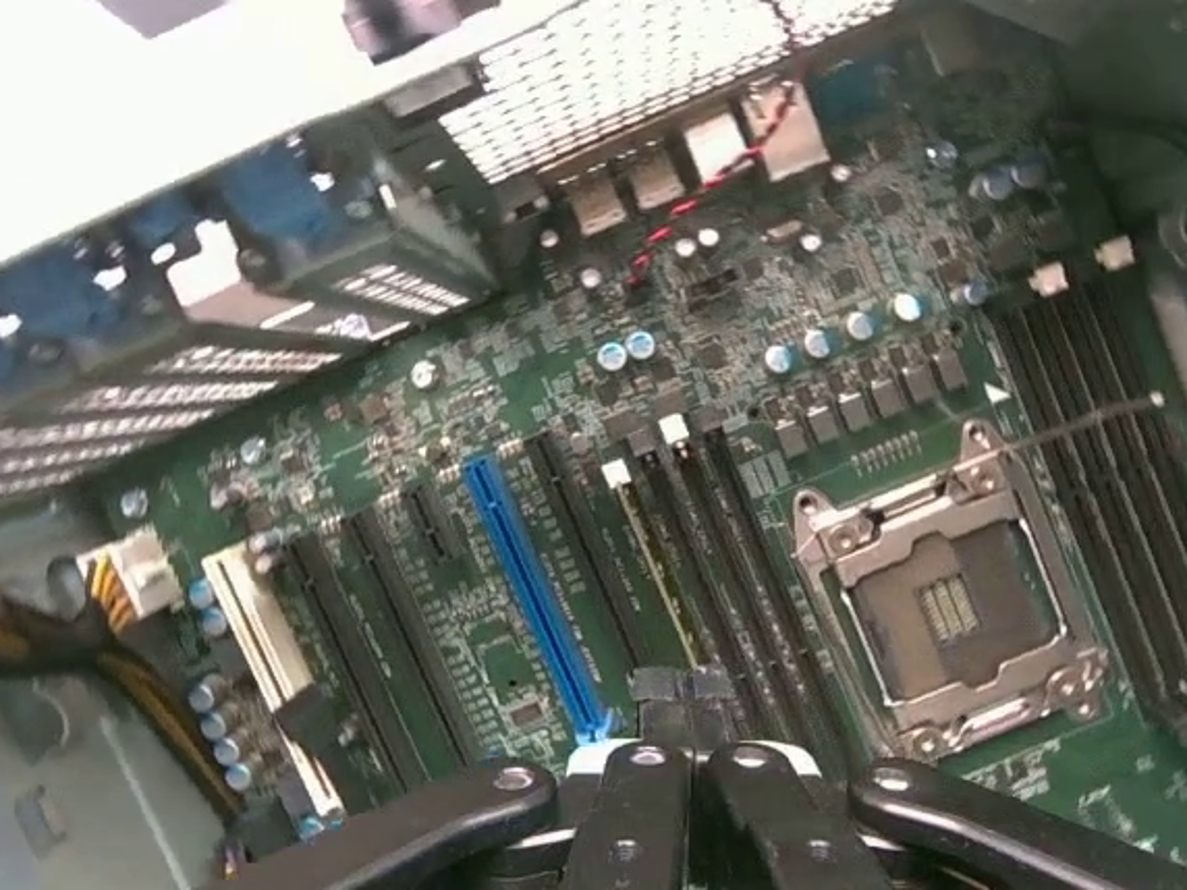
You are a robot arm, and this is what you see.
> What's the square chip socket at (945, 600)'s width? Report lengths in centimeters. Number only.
7.8
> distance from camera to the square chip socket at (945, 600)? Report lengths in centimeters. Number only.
25.4
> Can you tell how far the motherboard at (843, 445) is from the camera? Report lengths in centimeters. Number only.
25.2
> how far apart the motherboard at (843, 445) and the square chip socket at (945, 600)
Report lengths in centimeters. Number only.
5.9
